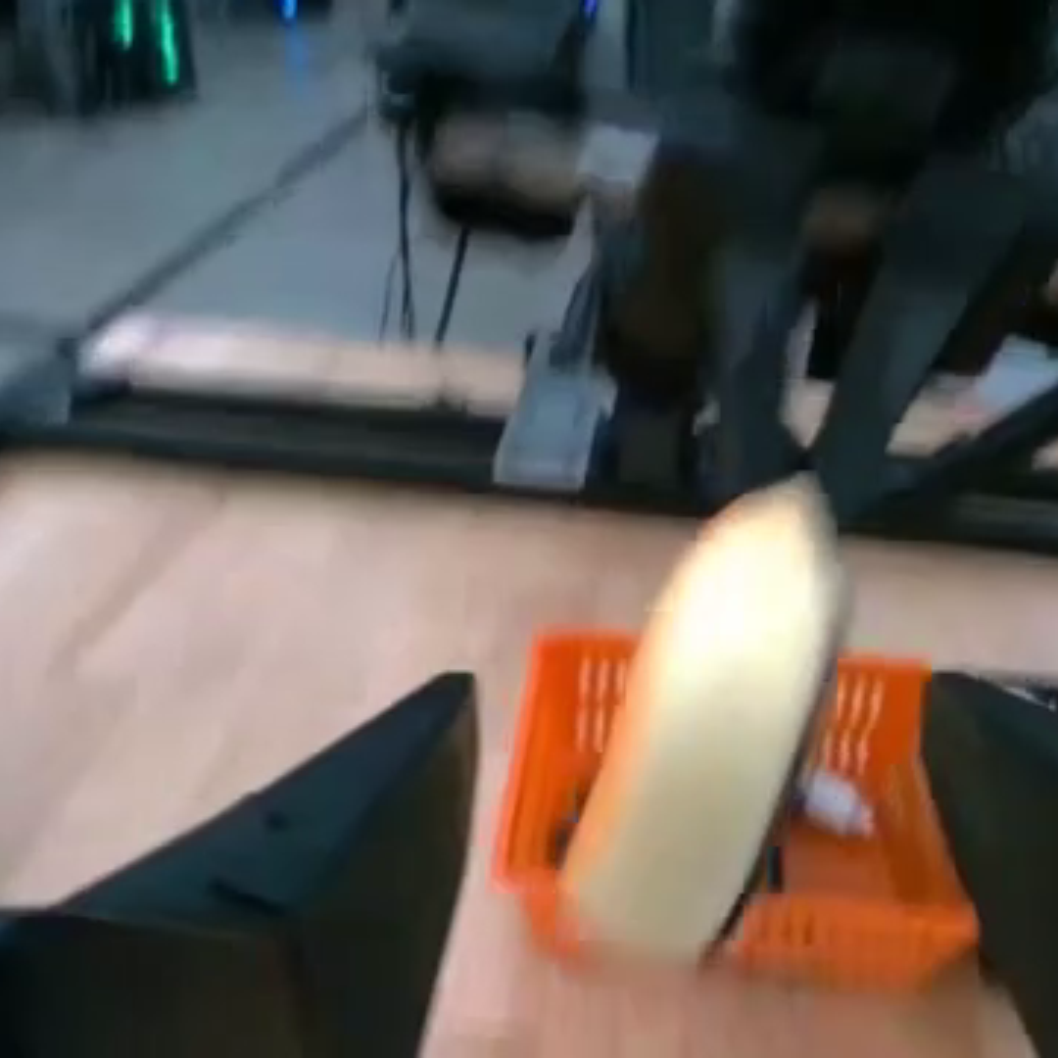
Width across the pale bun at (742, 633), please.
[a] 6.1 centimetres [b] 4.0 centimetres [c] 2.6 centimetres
[c] 2.6 centimetres
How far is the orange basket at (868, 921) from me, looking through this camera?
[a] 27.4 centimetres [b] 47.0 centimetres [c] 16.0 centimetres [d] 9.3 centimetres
[a] 27.4 centimetres
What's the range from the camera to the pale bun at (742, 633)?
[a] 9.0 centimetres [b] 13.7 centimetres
[b] 13.7 centimetres
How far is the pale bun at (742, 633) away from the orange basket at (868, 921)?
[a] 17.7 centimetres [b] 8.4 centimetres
[a] 17.7 centimetres
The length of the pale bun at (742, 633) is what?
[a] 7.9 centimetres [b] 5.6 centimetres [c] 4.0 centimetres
[a] 7.9 centimetres
